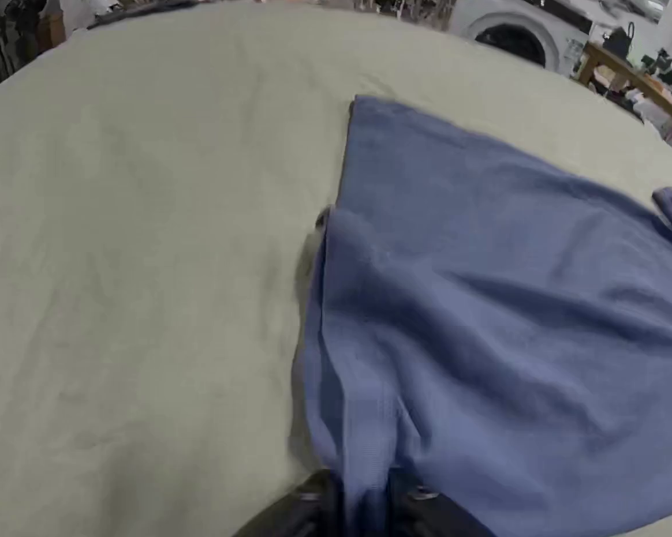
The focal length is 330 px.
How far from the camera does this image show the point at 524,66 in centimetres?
68.6

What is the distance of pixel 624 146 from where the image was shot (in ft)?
1.554

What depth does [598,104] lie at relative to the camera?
2.208 ft

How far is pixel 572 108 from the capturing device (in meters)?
0.515

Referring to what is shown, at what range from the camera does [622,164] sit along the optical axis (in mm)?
393

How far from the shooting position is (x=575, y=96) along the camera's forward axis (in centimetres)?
62.5
